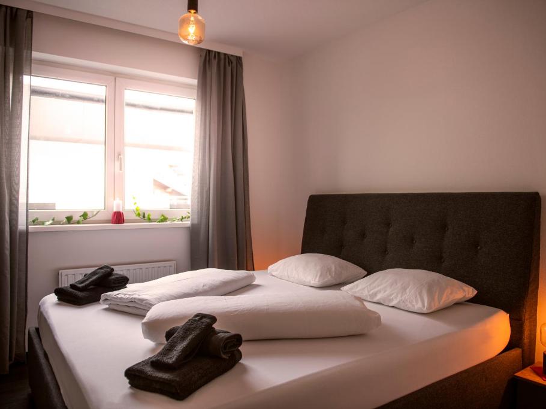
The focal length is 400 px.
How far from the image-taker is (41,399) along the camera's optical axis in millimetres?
1585

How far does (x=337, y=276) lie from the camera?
2.39 m

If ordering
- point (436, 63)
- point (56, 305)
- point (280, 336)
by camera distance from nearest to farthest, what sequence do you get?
point (280, 336)
point (56, 305)
point (436, 63)

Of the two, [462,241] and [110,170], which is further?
[110,170]

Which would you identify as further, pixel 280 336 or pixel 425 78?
pixel 425 78

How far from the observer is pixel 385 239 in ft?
8.42

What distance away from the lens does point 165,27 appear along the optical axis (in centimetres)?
302

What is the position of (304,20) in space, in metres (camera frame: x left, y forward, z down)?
(-0.23, 2.88, -1.34)

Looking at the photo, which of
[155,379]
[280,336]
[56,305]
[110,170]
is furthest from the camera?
[110,170]

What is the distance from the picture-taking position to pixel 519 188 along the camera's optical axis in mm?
2027

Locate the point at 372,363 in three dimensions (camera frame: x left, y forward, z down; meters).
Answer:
(-0.34, 1.33, 0.54)

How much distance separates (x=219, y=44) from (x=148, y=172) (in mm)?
1236

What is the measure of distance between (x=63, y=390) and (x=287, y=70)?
315 cm

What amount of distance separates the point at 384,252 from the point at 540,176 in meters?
0.97

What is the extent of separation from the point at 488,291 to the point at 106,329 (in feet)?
5.90

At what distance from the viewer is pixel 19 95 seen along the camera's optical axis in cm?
261

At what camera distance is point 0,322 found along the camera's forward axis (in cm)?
254

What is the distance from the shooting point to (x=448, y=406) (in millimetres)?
1489

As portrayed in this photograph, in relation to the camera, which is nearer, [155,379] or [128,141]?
[155,379]

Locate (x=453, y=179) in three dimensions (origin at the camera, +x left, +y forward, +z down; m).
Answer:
(-1.08, 2.35, -0.15)

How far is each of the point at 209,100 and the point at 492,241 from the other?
237 cm

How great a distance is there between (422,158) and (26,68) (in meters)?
2.66

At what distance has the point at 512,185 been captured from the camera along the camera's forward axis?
206cm
